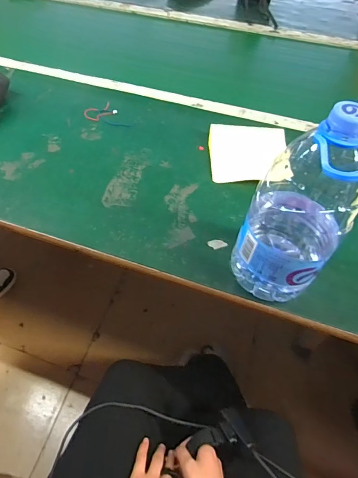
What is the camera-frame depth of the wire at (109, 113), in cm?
69.1
